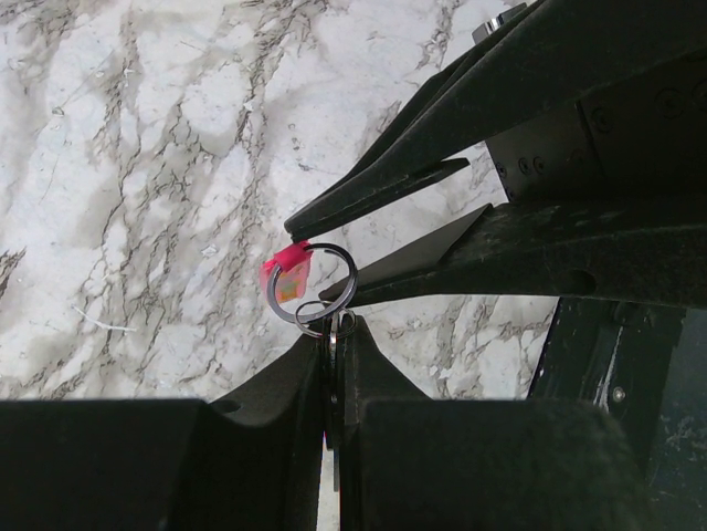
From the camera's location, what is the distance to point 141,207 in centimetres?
30.6

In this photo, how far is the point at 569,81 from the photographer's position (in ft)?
0.274

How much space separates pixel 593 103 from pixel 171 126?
302 millimetres

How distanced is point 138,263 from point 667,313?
0.459 metres

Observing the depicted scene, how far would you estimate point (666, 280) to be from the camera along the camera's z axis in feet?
0.296

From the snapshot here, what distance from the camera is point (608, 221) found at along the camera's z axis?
100 millimetres

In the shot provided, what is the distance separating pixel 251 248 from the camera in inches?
12.58

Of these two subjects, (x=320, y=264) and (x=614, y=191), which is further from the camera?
(x=320, y=264)

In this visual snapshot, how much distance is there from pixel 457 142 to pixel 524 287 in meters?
0.041

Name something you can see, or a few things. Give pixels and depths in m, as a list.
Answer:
- key (331,352): 0.106 m

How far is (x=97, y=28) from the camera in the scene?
325mm

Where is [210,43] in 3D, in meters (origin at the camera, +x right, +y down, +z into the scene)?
(-0.119, -0.183, 0.346)

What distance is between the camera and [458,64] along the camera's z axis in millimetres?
139

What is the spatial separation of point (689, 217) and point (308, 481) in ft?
0.288

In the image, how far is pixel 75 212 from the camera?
0.963 feet

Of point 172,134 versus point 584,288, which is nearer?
point 584,288

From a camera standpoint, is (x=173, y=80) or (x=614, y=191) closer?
(x=614, y=191)

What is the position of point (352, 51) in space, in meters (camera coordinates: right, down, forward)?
(-0.004, -0.194, 0.380)
